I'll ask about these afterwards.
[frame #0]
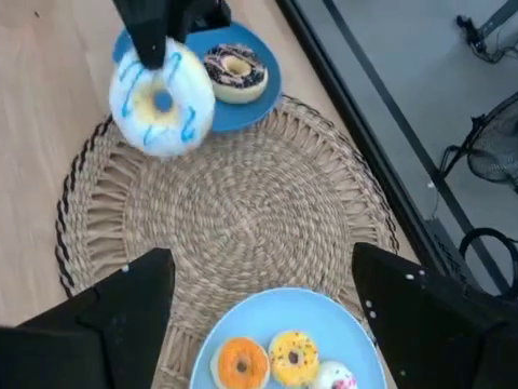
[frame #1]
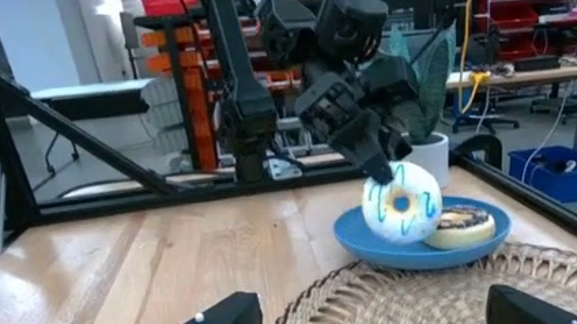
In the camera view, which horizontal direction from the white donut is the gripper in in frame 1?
Left.

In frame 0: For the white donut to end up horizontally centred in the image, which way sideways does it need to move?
Right.

